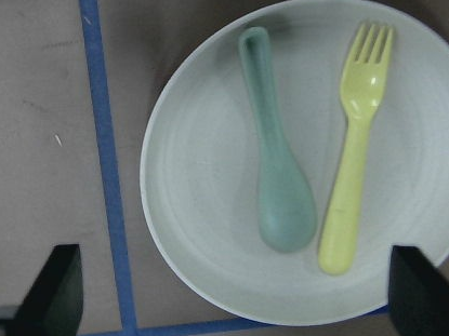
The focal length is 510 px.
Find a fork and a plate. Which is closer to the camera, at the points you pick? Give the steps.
Fork: pixel (364, 79), depth ≈ 27.9 cm
Plate: pixel (428, 155), depth ≈ 31.5 cm
Depths: 27.9 < 31.5
Closer: fork
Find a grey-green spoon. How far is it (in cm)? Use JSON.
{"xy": [286, 200], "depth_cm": 30.9}
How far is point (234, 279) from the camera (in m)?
0.329
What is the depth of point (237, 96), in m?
0.295
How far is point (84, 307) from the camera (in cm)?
33.0
